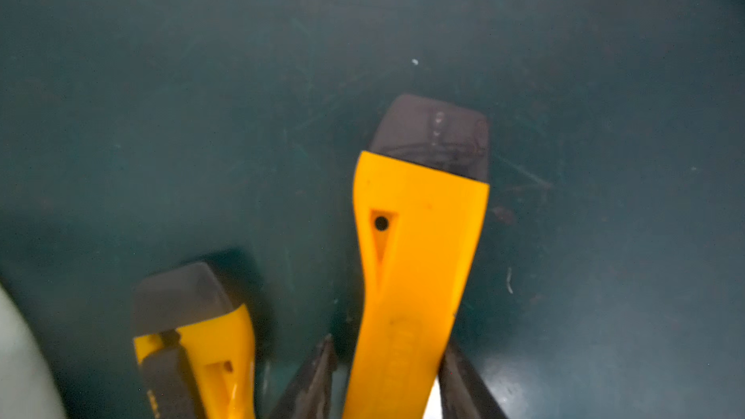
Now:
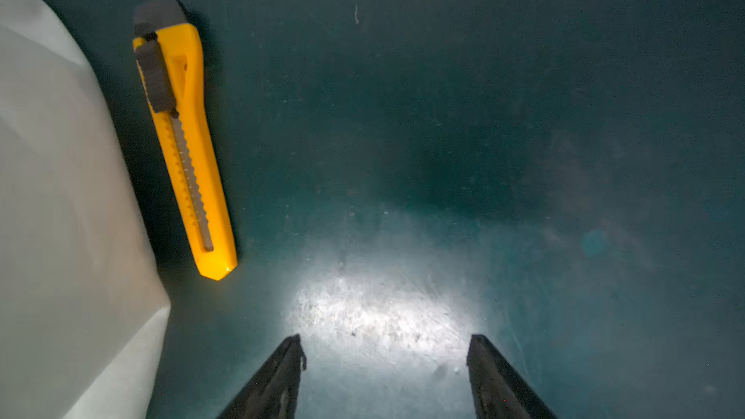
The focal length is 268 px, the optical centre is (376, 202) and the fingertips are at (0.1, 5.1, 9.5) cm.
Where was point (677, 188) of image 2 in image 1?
out of view
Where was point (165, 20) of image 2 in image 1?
[196, 311]
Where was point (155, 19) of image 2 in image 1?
[176, 310]
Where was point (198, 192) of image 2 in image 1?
out of view
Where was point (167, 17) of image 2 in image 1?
[199, 306]
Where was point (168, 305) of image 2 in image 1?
out of view
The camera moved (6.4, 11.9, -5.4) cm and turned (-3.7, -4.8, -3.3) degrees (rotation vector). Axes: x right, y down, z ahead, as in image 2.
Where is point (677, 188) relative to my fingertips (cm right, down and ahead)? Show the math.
Match in image 1: out of view, so can't triangulate
Depth ~ 13.4 cm
Right of the camera = (x - centre x) * depth / focal length = (677 - 376) * 13.4 / 268 = 15.1 cm
Down from the camera = (y - centre y) * depth / focal length = (188 - 202) * 13.4 / 268 = -0.7 cm
Offset = (right, down, depth) - fingertips = (15.1, -0.7, 13.4) - (0.1, 5.1, 9.5) = (15.0, -5.8, 3.9) cm
Would closing now pinch that exact spot? no
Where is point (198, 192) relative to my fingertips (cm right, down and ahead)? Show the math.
Match in image 1: out of view, so can't triangulate
Depth ~ 16.5 cm
Right of the camera = (x - centre x) * depth / focal length = (198 - 376) * 16.5 / 268 = -11.0 cm
Down from the camera = (y - centre y) * depth / focal length = (192 - 202) * 16.5 / 268 = -0.6 cm
Offset = (right, down, depth) - fingertips = (-11.0, -0.6, 16.5) - (0.1, 5.1, 9.5) = (-11.1, -5.7, 7.0) cm
Would closing now pinch that exact spot? no
